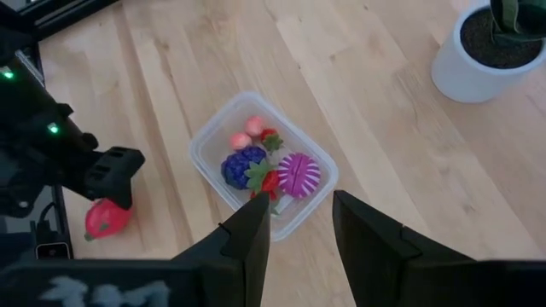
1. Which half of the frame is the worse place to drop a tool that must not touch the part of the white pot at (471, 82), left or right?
right
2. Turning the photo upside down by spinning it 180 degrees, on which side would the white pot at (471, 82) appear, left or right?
left
